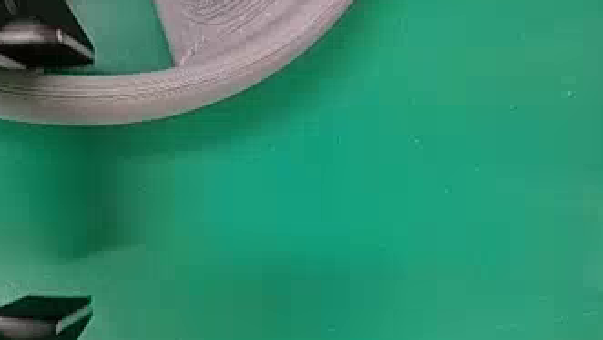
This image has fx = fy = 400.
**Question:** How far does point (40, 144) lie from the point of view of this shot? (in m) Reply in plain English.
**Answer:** Point (40, 144) has a depth from the camera of 0.164m.

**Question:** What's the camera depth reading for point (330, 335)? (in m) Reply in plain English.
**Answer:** From the viewpoint of this photo, point (330, 335) is 0.227m away.

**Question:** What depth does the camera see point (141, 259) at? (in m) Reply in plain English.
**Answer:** In this image, the depth of point (141, 259) is roughly 0.183m.

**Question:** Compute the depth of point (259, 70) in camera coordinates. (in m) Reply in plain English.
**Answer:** The distance from the camera to point (259, 70) is 0.158m.

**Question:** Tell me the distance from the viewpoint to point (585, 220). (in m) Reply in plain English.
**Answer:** In this image, the depth of point (585, 220) is roughly 0.324m.

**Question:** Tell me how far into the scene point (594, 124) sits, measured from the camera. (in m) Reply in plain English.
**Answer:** The depth of point (594, 124) is 0.325m.

